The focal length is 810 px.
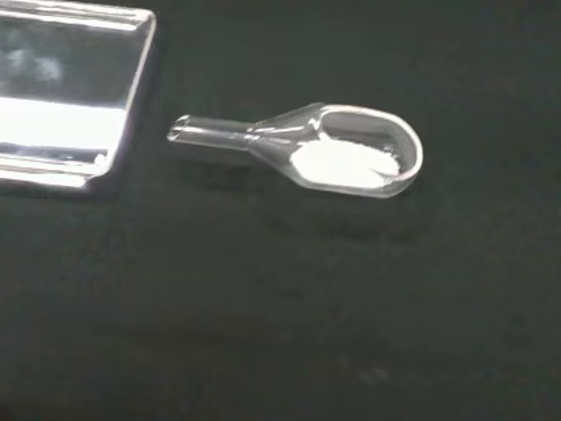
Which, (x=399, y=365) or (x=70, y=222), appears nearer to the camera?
(x=399, y=365)

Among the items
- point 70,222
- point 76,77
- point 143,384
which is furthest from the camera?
point 76,77

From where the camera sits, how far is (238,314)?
1.016 ft

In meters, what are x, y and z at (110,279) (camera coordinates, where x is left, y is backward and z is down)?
(0.065, -0.318, 0.027)

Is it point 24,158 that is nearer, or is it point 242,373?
point 242,373

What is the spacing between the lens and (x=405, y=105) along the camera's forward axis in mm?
365

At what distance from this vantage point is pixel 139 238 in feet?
1.076

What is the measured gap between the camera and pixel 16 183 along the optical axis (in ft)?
1.123

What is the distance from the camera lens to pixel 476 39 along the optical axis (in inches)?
15.28

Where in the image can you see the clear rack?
(19,98)

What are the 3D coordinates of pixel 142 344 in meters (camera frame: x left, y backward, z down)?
(0.051, -0.304, 0.049)

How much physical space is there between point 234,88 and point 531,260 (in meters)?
0.151

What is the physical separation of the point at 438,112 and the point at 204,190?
0.112 metres

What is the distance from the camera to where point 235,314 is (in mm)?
310

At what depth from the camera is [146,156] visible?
1.148 ft

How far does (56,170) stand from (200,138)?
61mm

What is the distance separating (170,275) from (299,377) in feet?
0.213

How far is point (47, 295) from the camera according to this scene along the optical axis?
315mm
